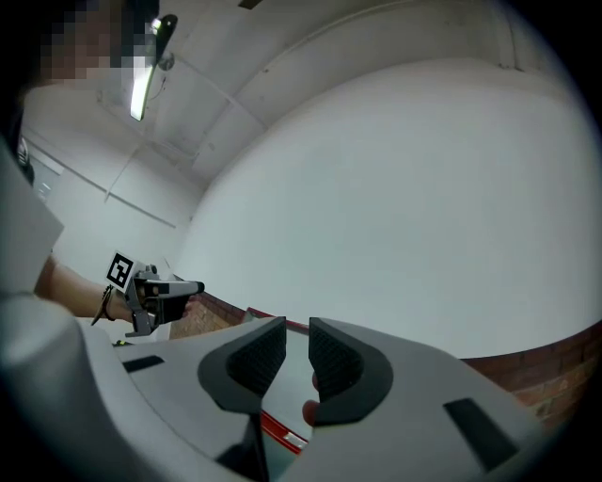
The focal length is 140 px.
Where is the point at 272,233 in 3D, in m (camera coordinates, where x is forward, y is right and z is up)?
(0.511, -0.106, 0.028)

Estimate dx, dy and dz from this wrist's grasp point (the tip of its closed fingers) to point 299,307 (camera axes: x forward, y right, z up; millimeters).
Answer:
(229, 3, -110)

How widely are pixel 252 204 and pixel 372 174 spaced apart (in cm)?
58.2

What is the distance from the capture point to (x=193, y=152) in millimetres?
1732

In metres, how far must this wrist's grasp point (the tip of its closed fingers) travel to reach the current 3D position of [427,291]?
0.25

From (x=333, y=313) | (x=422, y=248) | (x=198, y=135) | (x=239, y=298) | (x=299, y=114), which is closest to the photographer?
(x=422, y=248)

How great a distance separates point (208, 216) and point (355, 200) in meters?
1.44

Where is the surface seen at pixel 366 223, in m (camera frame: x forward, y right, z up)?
(0.313, 0.151, 0.042)

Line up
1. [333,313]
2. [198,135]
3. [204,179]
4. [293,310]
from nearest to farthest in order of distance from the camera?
[333,313] → [293,310] → [198,135] → [204,179]

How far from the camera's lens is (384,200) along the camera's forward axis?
305 mm

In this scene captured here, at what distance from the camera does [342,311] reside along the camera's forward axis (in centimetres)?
27.2

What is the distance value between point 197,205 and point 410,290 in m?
2.97

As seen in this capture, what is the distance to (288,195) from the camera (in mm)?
546

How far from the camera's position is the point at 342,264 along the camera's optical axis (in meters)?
0.31

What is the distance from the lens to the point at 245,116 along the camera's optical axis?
123.1 centimetres

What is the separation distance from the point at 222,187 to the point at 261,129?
826 millimetres

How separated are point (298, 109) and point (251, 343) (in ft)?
5.27

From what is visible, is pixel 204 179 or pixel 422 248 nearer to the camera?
pixel 422 248

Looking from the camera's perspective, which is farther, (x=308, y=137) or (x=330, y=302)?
(x=308, y=137)

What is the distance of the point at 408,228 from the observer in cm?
25.1

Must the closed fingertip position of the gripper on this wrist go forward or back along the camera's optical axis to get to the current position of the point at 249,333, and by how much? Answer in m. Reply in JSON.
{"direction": "back", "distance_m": 0.030}

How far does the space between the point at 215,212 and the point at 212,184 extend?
1.38 m

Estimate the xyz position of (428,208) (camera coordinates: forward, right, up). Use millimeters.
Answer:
(235, 266, 69)

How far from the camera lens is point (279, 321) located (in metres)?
0.10

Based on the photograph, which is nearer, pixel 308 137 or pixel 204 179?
pixel 308 137

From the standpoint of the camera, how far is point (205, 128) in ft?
4.47

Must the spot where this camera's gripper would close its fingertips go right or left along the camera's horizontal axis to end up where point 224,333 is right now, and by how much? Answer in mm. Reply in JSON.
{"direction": "left", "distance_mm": 39}
